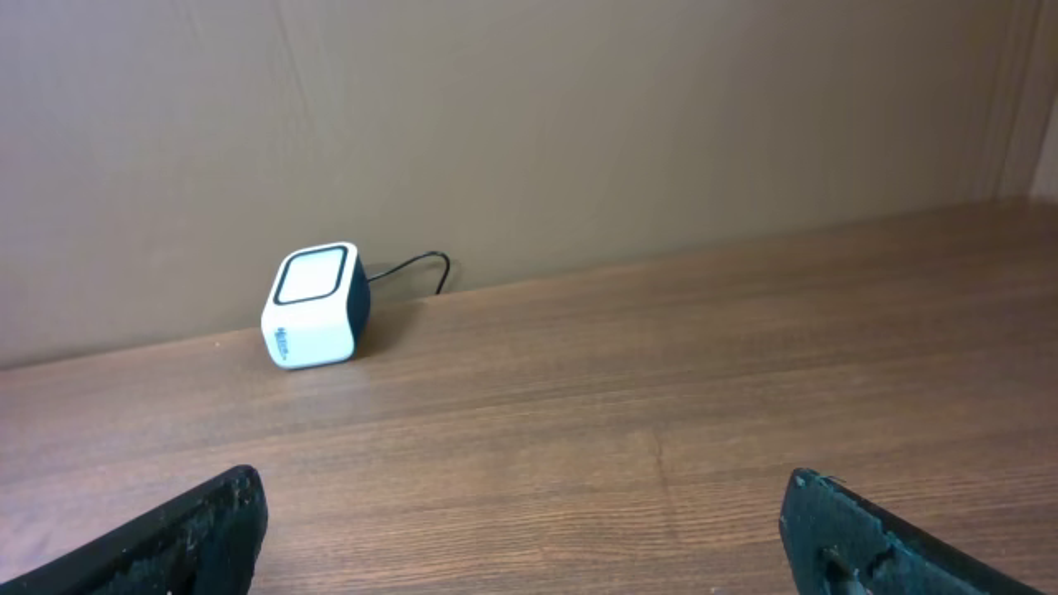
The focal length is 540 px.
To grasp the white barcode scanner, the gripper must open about 0.107 m.
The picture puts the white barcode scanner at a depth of 0.524 m.
